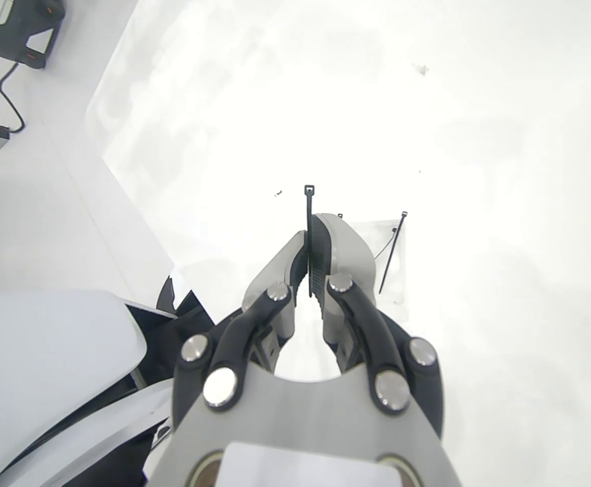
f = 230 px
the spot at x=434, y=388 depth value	6.2 cm
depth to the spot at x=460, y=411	21.6 cm
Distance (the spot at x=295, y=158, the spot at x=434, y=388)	26.8 cm
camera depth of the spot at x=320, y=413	5.7 cm
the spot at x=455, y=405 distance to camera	21.7 cm
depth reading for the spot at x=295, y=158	28.1 cm
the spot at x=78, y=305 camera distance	34.9 cm
